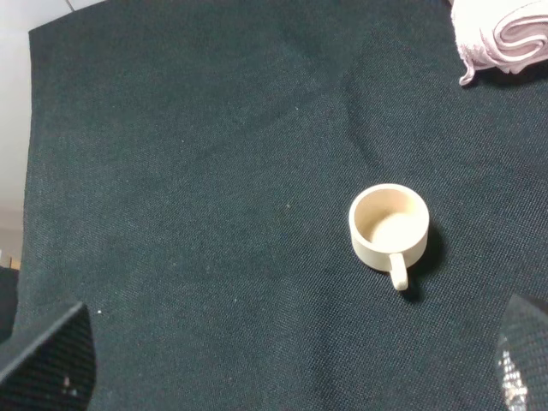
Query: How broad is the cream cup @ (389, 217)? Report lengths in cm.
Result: 5.6cm.
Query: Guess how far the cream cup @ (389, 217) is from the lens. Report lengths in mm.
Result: 399mm.
